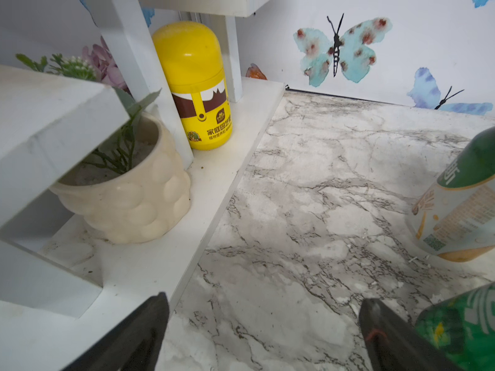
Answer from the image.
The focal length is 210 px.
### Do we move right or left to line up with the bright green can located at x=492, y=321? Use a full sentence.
To bring the tool in line with the bright green can located at x=492, y=321, nudge it right.

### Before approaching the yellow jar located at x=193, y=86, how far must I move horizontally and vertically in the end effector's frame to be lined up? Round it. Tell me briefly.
Go 0.07 meters left and 0.08 meters up.

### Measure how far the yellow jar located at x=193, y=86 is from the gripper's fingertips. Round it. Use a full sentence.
The yellow jar located at x=193, y=86 is located 0.20 meters from the end effector's fingertips.

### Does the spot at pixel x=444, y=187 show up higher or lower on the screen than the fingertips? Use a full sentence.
The spot at pixel x=444, y=187 is higher in the photo.

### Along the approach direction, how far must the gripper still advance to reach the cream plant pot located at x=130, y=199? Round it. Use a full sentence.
Counting only the direction the gripper points, the cream plant pot located at x=130, y=199 is ahead of the jaw tips by 0.08 meters.

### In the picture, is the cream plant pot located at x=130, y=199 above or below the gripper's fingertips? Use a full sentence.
In the picture, the cream plant pot located at x=130, y=199 is above the gripper's fingertips.

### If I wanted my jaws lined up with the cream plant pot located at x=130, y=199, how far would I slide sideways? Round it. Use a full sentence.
Measured left/right from the fingertips, the cream plant pot located at x=130, y=199 sits 0.10 meters left.

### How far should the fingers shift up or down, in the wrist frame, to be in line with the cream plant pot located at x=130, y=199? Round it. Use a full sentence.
In the wrist camera image, the vertical offset of the cream plant pot located at x=130, y=199 from the gripper's pointing line is 0.01 meters up.

